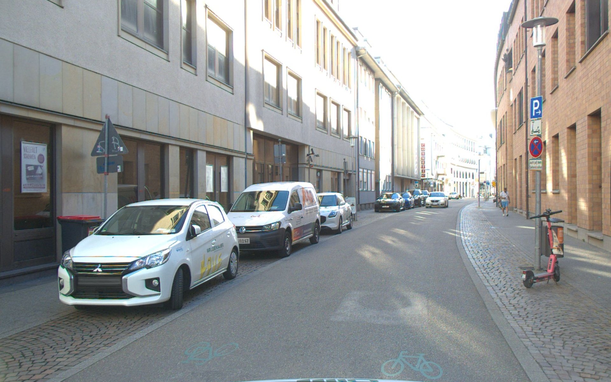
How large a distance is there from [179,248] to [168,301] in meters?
0.75

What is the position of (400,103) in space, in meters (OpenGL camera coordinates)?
(10.28, 9.11, -58.53)

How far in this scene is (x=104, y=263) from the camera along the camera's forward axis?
22.0ft

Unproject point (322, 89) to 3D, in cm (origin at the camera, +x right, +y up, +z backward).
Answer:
(69, 560, -3065)

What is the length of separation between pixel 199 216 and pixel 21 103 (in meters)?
3.58

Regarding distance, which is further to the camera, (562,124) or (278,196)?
(562,124)

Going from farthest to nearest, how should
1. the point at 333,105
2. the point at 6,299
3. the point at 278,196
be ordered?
the point at 333,105 → the point at 278,196 → the point at 6,299

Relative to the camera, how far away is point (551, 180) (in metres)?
21.3

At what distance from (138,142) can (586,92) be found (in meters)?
12.7

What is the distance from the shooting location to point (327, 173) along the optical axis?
31403mm

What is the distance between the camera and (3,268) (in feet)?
28.2

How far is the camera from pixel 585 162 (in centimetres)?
1531

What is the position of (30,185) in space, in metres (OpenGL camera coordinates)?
(-5.00, 0.05, -9.18)

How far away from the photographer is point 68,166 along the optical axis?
9.97 metres

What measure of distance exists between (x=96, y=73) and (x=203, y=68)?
550 centimetres

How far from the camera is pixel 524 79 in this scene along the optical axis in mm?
29861

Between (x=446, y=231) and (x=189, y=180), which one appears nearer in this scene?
(x=189, y=180)

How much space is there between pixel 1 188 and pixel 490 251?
10950 millimetres

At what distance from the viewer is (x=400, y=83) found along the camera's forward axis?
62.5m

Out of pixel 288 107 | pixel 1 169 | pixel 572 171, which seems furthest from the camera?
pixel 288 107

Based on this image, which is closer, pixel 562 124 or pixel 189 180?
pixel 189 180

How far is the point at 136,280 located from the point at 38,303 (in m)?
2.09

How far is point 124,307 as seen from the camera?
6665mm
